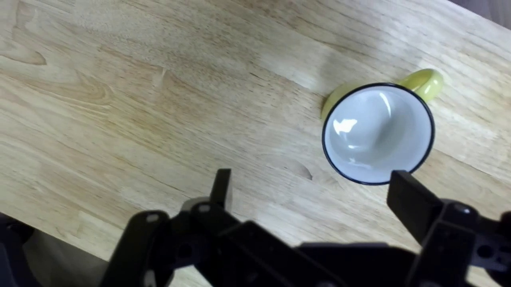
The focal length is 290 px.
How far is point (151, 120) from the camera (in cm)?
38.0
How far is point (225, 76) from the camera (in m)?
0.350
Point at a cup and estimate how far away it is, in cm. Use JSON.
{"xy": [377, 133], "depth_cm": 33.9}
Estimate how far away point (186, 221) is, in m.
0.113
